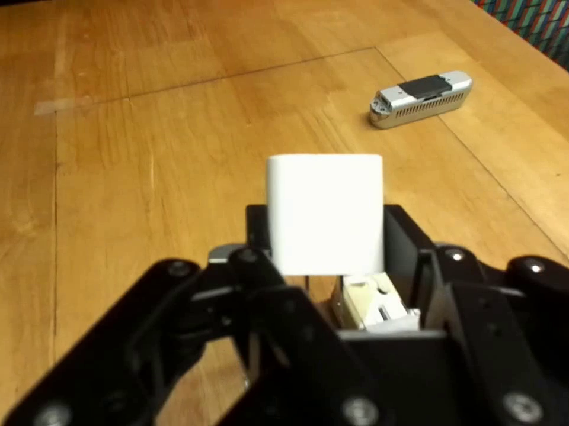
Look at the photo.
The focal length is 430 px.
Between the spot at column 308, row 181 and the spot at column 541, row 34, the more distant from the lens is the spot at column 541, row 34.
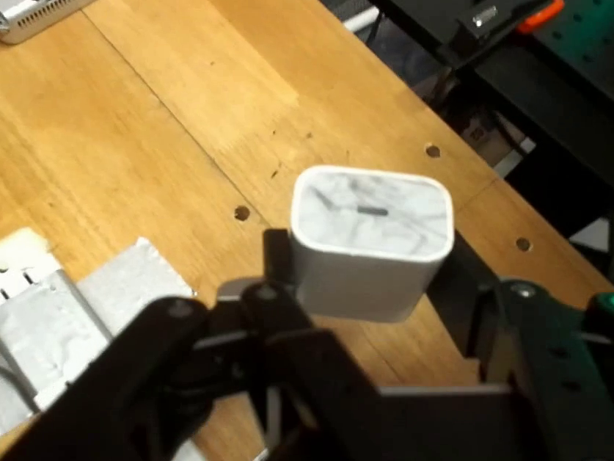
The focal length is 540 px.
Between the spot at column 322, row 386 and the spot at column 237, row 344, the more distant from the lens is the spot at column 237, row 344.
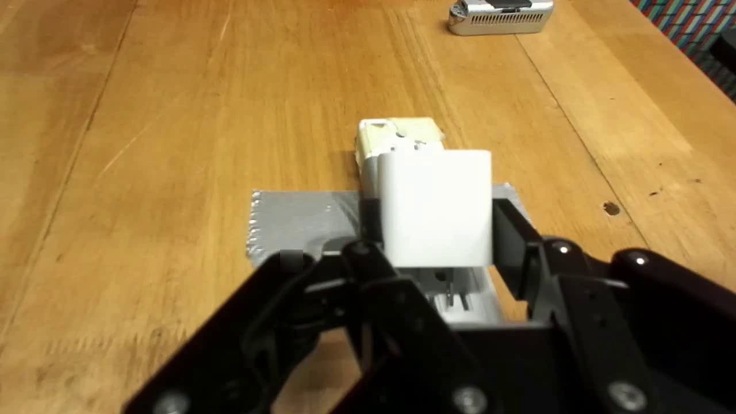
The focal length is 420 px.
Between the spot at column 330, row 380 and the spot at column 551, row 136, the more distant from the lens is the spot at column 551, row 136.
